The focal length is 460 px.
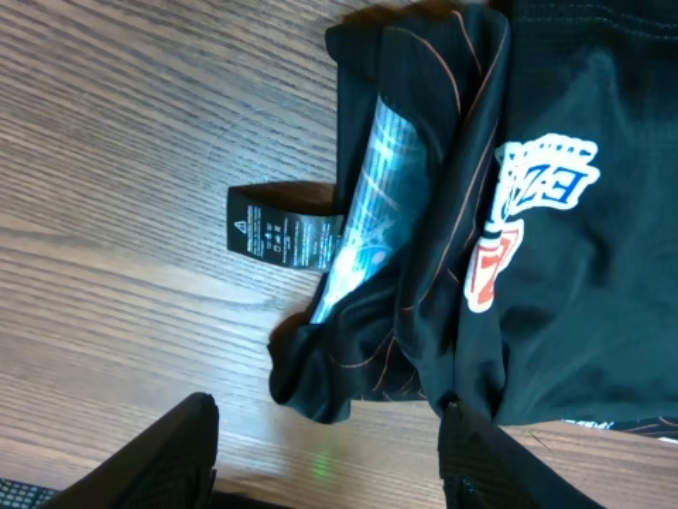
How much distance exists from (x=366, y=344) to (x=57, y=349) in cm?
17.0

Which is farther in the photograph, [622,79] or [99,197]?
[99,197]

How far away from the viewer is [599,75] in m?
0.119

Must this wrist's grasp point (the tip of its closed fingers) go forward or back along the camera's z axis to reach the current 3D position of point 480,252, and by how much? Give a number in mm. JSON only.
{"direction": "forward", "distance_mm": 40}

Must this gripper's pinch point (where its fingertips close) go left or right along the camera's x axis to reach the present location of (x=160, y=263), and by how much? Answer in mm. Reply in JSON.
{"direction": "left", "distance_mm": 75}

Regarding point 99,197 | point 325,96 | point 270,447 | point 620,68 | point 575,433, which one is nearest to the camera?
point 620,68

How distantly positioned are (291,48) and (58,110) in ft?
0.280

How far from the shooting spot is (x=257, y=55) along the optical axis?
0.467 feet

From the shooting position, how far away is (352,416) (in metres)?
0.263

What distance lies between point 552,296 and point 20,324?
9.73 inches

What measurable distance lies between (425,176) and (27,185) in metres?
0.153

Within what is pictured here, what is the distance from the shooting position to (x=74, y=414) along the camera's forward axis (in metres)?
0.278

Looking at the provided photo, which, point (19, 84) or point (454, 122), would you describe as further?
point (19, 84)

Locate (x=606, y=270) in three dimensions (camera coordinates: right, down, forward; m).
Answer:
(0.094, 0.006, 0.161)

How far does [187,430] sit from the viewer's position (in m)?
0.076

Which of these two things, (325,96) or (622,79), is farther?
(325,96)

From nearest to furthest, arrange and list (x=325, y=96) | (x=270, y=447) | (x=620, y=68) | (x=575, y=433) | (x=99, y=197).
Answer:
(x=620, y=68), (x=325, y=96), (x=99, y=197), (x=575, y=433), (x=270, y=447)

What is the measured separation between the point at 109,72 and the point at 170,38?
0.025 meters

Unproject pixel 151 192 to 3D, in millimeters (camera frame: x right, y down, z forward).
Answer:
(-72, -24, 176)

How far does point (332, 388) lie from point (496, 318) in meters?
0.075

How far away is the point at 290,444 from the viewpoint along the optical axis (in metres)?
0.285

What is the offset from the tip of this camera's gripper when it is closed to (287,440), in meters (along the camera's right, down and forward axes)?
(-0.029, 0.081, 0.187)

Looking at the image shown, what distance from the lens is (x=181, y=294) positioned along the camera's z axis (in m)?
0.208

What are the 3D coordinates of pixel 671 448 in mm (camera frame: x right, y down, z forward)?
(193, 113, 266)

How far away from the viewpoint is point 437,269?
13.9 centimetres

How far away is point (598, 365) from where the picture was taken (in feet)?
0.627

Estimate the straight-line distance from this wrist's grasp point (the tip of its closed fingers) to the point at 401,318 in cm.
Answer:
6.3
